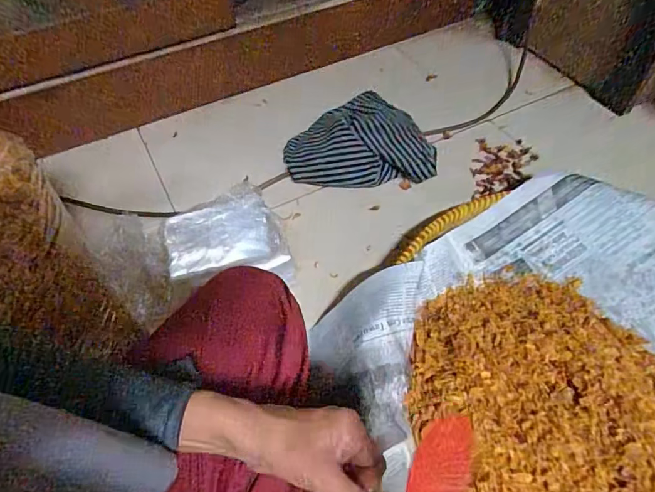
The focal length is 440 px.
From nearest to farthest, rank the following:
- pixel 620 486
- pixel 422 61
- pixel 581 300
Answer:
pixel 620 486, pixel 581 300, pixel 422 61

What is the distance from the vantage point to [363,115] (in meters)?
0.739

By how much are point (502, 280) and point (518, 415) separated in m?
0.190

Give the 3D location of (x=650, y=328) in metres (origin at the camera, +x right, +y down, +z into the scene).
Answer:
(0.393, 0.100, 0.536)

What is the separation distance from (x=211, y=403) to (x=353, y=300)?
236 mm

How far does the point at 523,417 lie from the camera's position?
1.432 ft

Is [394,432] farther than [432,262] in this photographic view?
No

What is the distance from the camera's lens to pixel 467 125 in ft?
2.522

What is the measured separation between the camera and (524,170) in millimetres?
725

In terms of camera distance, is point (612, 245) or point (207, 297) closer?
point (207, 297)

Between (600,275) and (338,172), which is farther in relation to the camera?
(338,172)

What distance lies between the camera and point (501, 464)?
16.55 inches

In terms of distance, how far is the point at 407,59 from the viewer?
0.828 meters

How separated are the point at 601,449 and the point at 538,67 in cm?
68.7

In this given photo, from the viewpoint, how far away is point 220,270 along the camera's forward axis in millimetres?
494

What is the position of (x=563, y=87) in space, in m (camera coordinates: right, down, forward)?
(0.448, -0.300, 0.833)

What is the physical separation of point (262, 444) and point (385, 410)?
0.179 m

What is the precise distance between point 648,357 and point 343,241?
39.5cm

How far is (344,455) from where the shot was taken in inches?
12.03

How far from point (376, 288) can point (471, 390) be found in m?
0.146

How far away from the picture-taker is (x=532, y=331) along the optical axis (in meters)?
0.489

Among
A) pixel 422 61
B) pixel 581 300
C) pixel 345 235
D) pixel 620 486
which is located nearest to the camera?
pixel 620 486

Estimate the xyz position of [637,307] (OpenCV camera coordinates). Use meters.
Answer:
(0.386, 0.077, 0.550)
